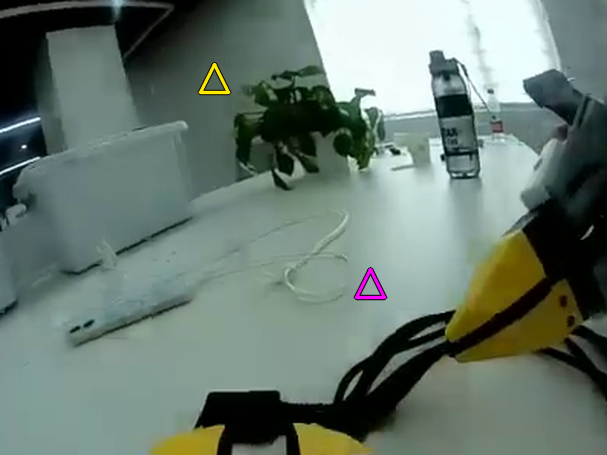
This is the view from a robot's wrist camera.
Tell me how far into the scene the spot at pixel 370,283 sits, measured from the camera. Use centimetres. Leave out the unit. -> 26.4
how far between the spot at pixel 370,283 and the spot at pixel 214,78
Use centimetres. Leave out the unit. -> 320.2
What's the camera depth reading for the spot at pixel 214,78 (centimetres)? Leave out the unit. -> 291.2
